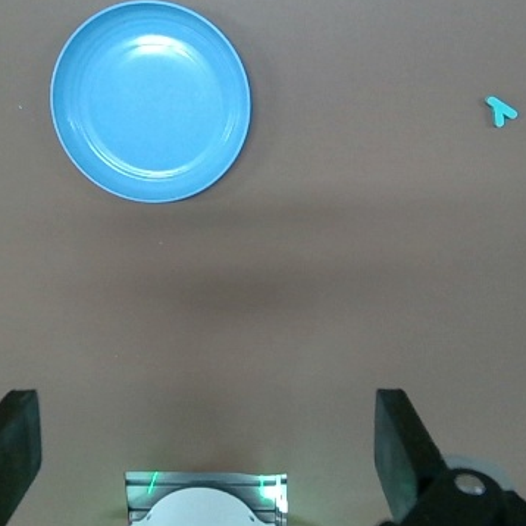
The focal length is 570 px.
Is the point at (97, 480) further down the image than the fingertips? Yes.
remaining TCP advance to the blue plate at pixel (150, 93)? 41.8 cm.
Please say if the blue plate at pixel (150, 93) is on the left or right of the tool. Left.
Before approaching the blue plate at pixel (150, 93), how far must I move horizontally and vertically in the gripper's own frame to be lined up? Left: 8.5 cm / up: 12.0 cm.
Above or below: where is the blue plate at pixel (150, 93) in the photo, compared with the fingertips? Above.
